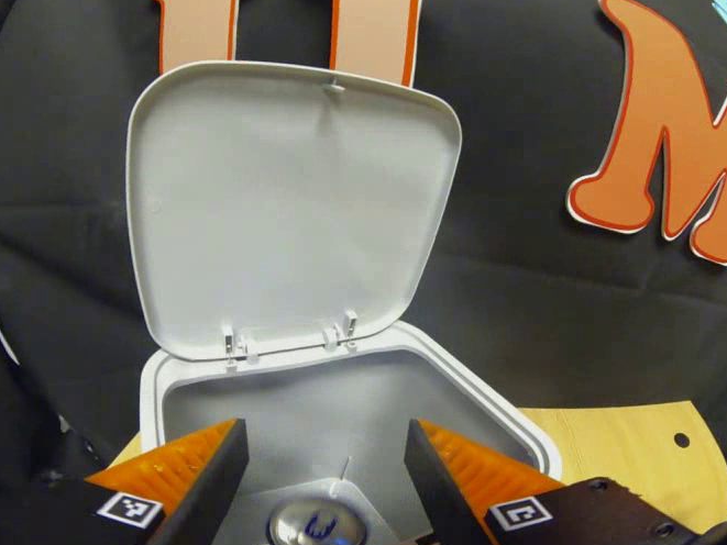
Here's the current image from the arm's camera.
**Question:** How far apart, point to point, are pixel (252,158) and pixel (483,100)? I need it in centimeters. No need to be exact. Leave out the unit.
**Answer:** 19

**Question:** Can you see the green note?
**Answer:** No.

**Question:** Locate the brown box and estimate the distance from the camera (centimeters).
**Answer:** Not visible.

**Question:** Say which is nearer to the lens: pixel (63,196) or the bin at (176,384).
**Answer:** bin at (176,384)

